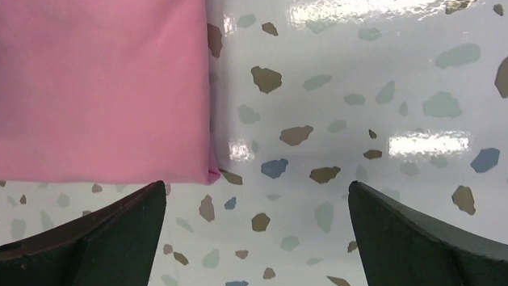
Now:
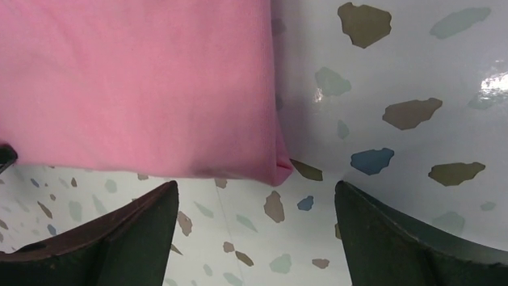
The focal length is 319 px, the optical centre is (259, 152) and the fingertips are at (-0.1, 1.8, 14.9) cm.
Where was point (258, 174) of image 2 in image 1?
[196, 177]
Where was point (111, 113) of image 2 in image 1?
[79, 132]
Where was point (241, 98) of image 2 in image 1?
[187, 122]
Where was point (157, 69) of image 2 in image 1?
[126, 101]
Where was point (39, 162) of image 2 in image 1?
out of view
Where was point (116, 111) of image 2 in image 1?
[85, 132]
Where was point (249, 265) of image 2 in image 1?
[184, 264]
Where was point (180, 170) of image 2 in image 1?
[136, 177]
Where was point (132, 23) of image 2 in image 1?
[110, 67]
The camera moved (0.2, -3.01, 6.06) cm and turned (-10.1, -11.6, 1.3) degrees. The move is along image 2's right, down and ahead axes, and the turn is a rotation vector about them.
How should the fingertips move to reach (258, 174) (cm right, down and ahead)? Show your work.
Same point in image 1: (196, 177)
Lens distortion: small
Corrected for the turn = (196, 177) rotated by (10.1, 11.6, -1.3) degrees = (261, 121)
Parallax in y = 121 − 174 = -53 px
Pixels from centre = 121 − 152 = -31 px
Depth = (focal length × move down − pixels from centre × move ahead) ÷ parallax = (319 × (-3.01) − (-31) × 6.06) ÷ (-53) = (-960.19 − (-187.86)) ÷ (-53) = -772.33 ÷ (-53) = 14.6 cm
Right of the camera = (x − centre x) × depth ÷ focal length = (258 − 259) × 14.6 ÷ 319 = 0.0 cm
Down from the camera = (y − centre y) × depth ÷ focal length = (174 − 152) × 14.6 ÷ 319 = 1.0 cm
From the fingertips = (right, down, depth) − fingertips = (0.0, 1.0, 14.6) − (-0.1, 1.8, 14.9) = (0.1, -0.8, -0.3) cm
Would closing now pinch that exact spot? yes
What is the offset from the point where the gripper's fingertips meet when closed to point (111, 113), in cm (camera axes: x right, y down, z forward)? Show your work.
Same point in image 1: (79, 132)
Lens distortion: small
Corrected for the turn = (79, 132) rotated by (10.1, 11.6, -1.3) degrees = (152, 82)
Parallax in x = 152 − 111 = 41 px
Pixels from centre = 152 − 259 = -107 px
Depth = (focal length × move right − pixels from centre × move ahead) ÷ parallax = (319 × 0.2 − (-107) × 6.06) ÷ 41 = (63.8 − (-648.42)) ÷ 41 = 712.22 ÷ 41 = 17.4 cm
Right of the camera = (x − centre x) × depth ÷ focal length = (111 − 259) × 17.4 ÷ 319 = -8.1 cm
Down from the camera = (y − centre y) × depth ÷ focal length = (113 − 152) × 17.4 ÷ 319 = -2.1 cm
From the fingertips = (right, down, depth) − fingertips = (-8.1, -2.1, 17.4) − (-0.1, 1.8, 14.9) = (-8.0, -3.9, 2.5) cm
Would closing now pinch that exact spot? no
